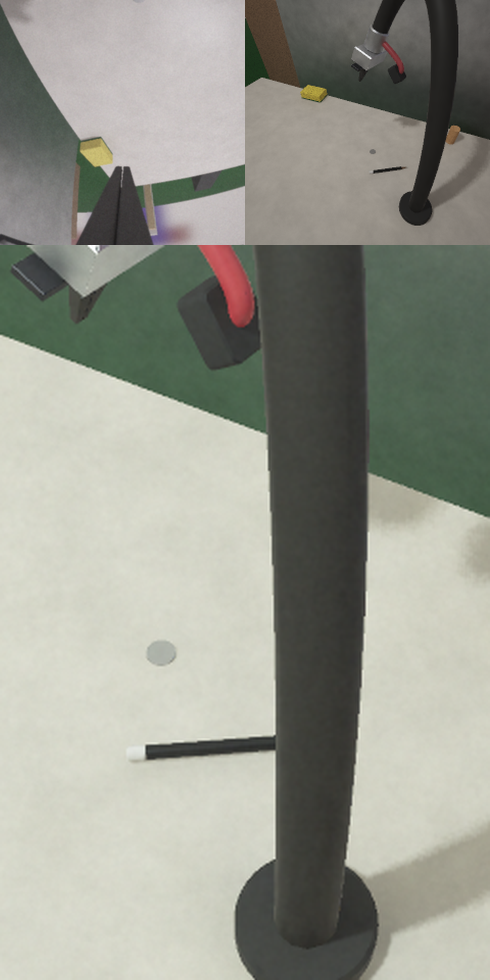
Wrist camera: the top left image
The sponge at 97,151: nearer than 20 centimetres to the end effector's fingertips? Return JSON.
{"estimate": false}

